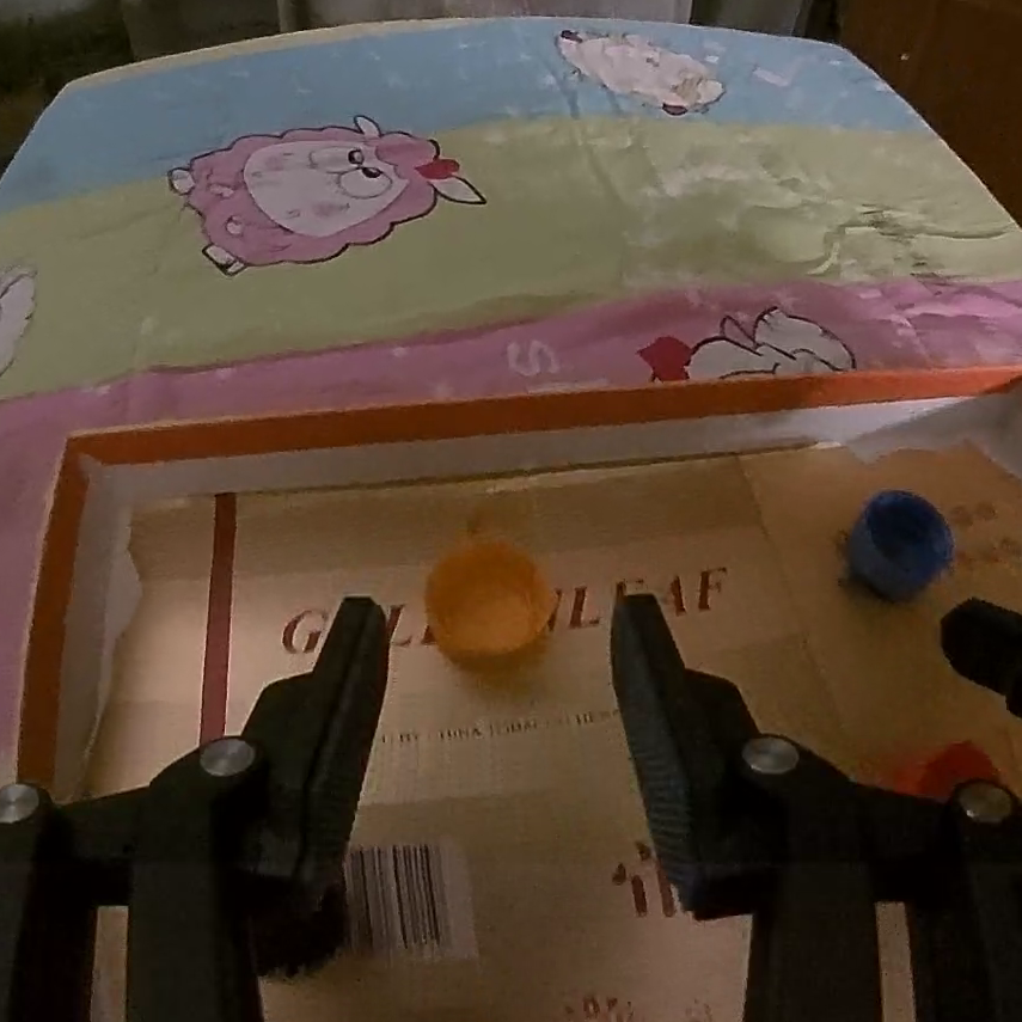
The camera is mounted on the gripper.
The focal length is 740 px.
### If a gripper meant to grasp the leftmost of the orange cap at x=487, y=597 or the blue cap at x=899, y=543 in the image slipped onto the other one, which did it end up grasping?
A. the blue cap
B. the orange cap
A

### A card covers exactly one half of the image, right or left. Which half must it be if the blue cap at x=899, y=543 is showing?
A. right
B. left
B

